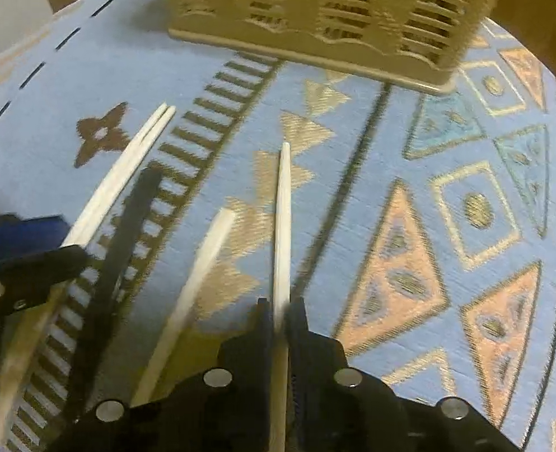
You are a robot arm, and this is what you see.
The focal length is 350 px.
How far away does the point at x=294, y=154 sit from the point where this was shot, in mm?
159 mm
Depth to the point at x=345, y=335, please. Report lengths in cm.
12.9 cm
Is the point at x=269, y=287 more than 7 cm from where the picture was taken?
yep
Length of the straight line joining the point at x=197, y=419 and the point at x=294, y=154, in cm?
12.2 cm
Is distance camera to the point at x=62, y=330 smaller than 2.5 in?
nope
